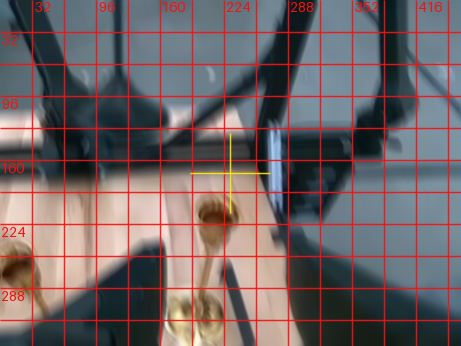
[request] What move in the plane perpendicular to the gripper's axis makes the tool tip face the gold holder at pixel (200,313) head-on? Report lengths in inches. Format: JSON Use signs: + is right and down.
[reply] {"right_in": -0.1, "down_in": 8.5}
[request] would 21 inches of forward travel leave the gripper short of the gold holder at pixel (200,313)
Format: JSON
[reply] {"result": false}
